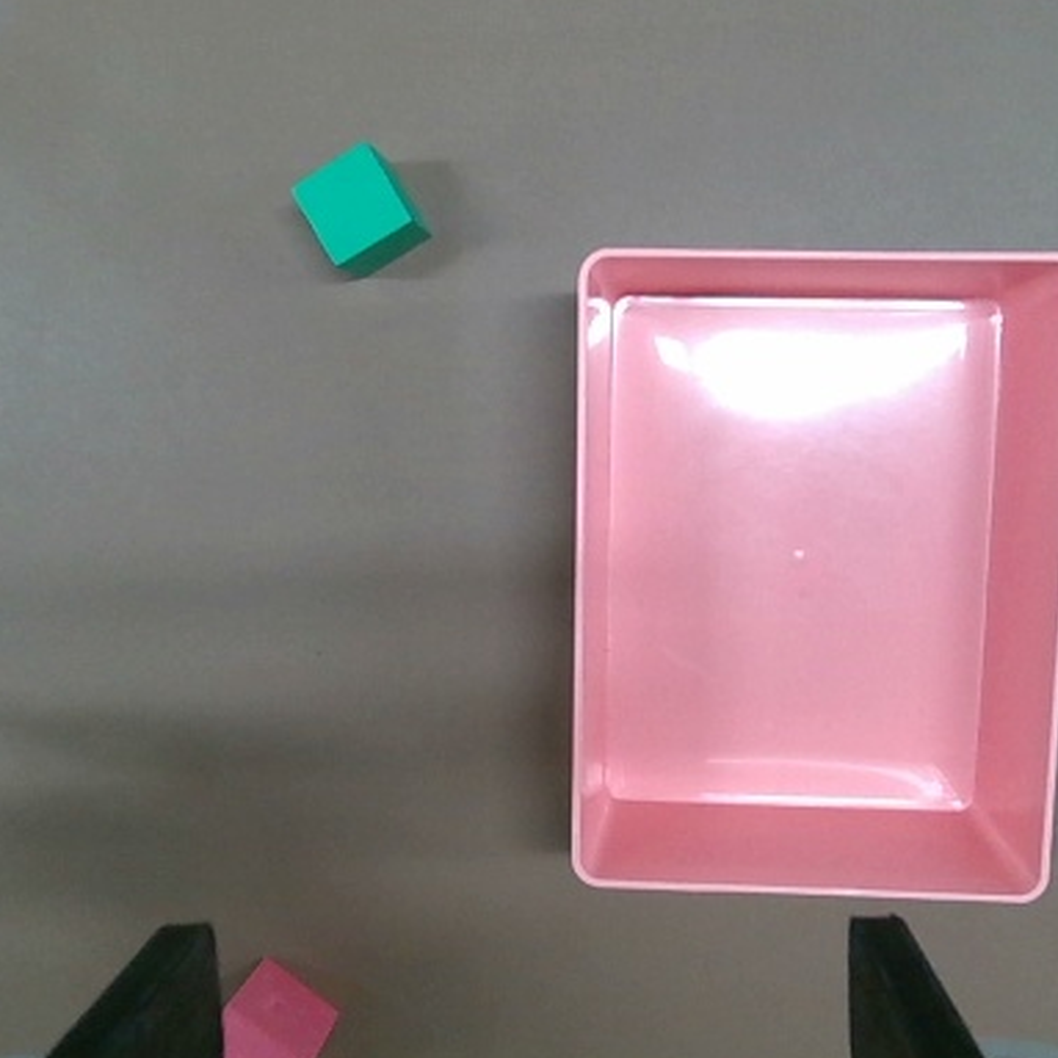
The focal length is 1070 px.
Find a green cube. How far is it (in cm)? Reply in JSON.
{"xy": [363, 216], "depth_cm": 56.7}
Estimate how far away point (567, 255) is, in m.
0.61
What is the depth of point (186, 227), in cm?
62.2
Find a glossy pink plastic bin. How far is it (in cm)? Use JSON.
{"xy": [830, 443], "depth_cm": 61.2}
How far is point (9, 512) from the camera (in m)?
0.65
